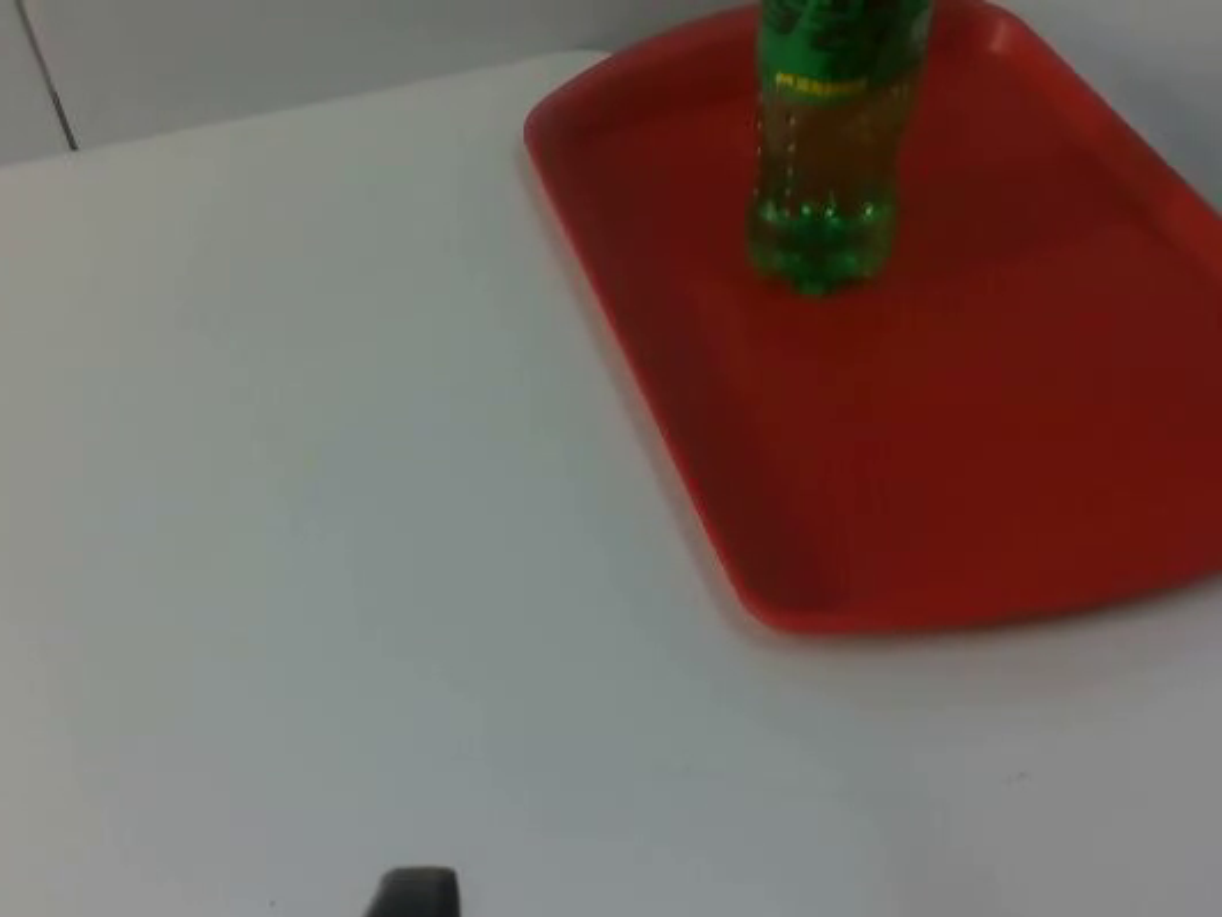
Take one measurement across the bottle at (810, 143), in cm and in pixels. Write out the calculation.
True span ~ 5.4 cm
Opposite edges: (758, 141), (898, 148)
Span in the image = sqrt((898 - 758)**2 + (148 - 141)**2) = 140 px
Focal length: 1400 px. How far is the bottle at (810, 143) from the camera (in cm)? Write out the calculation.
Depth = focal length * true span / span in the image = 1400 * 5.4 / 140 = 54.0 cm
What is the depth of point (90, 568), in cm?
54.5
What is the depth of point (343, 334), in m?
0.620
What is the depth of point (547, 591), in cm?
51.6
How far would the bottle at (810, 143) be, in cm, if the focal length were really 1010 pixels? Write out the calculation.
Depth = focal length * true span / span in the image = 1010 * 5.4 / 140 = 39.0 cm
